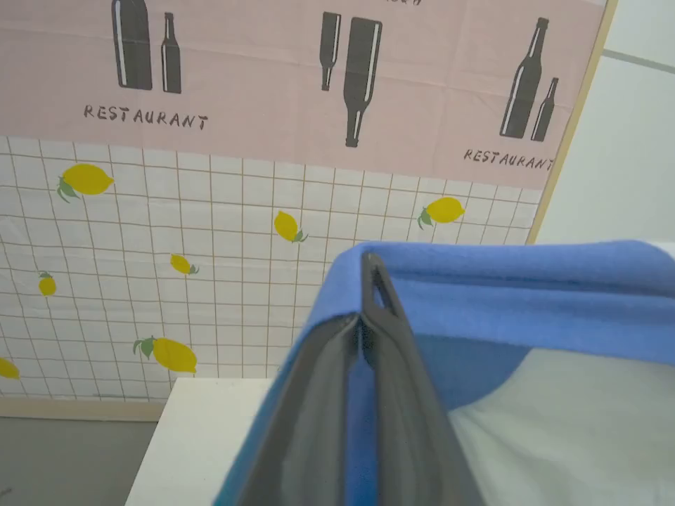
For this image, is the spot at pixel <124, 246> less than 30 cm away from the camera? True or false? False
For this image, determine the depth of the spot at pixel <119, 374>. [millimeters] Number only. 733
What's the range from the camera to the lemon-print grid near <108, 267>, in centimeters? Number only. 62.2
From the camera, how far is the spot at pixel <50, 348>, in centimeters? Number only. 68.6
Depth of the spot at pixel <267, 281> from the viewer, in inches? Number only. 26.4
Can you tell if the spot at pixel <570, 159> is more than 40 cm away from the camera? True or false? True
